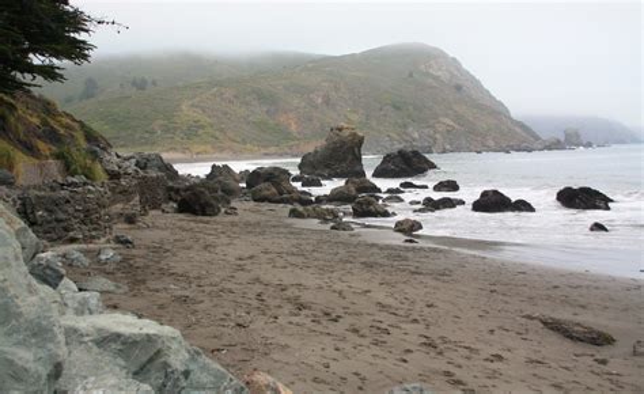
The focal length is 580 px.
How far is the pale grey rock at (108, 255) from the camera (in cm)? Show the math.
Edge pixels: (97, 257), (120, 256)
Real span ≈ 38.0 cm
Apparent span = √((120 − 97)² + (257 − 256)²) = 23 px
Depth = focal length × real span / apparent span = 580 × 38.0 / 23 = 958.3 cm
